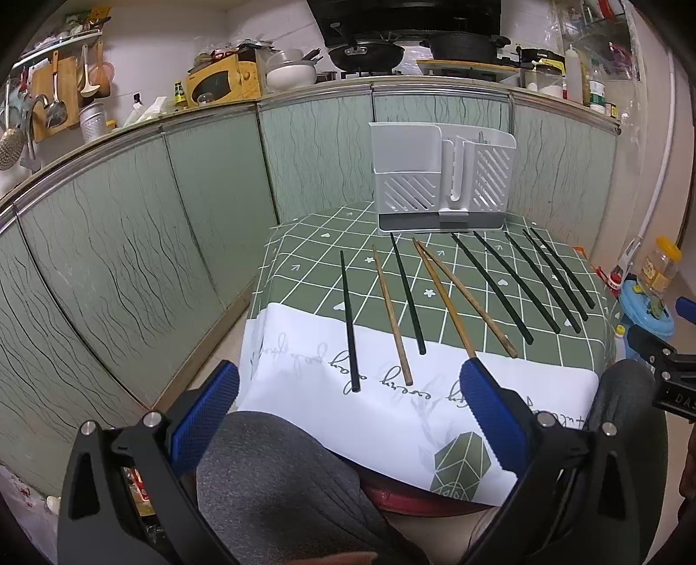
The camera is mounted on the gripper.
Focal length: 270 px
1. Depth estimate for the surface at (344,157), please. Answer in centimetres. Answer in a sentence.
It's 86.9 centimetres away.
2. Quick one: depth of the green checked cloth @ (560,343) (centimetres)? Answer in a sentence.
It's about 23.1 centimetres away.
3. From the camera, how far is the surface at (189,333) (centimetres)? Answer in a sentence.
It's roughly 73.2 centimetres from the lens.
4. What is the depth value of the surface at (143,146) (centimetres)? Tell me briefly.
Maybe 45.4 centimetres.
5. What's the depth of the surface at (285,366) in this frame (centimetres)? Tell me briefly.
About 26.3 centimetres from the camera.
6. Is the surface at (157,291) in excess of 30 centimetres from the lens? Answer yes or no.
yes
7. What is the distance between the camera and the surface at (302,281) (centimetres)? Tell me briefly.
Approximately 36.5 centimetres.
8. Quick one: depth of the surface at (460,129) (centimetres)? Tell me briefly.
38.6 centimetres, roughly.
